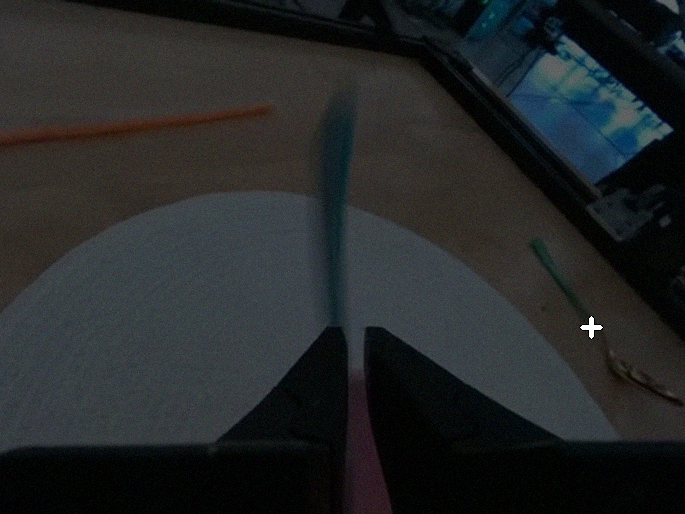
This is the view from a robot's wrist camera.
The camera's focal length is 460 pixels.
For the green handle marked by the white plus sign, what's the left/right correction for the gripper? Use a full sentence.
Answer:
The off-center distance of the green handle marked by the white plus sign from the gripper centerline is 223mm to the right.
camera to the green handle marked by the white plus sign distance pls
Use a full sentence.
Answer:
The green handle marked by the white plus sign sits 381mm from the camera.
